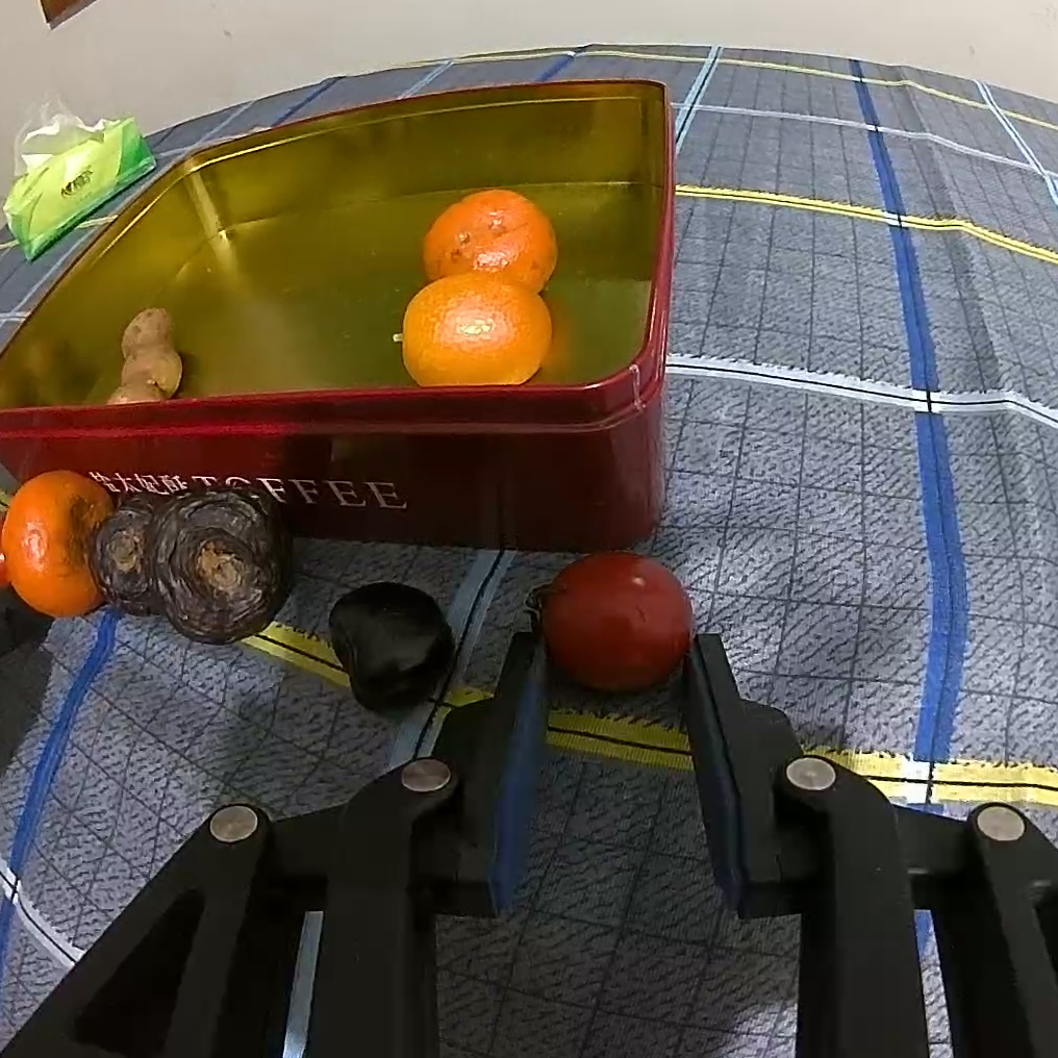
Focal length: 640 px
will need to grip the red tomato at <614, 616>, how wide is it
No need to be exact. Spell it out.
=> three centimetres
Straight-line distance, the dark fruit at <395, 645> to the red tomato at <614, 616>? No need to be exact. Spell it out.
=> four centimetres
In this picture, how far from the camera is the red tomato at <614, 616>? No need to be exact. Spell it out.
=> eleven centimetres
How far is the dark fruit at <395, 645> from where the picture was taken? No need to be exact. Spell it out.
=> twelve centimetres
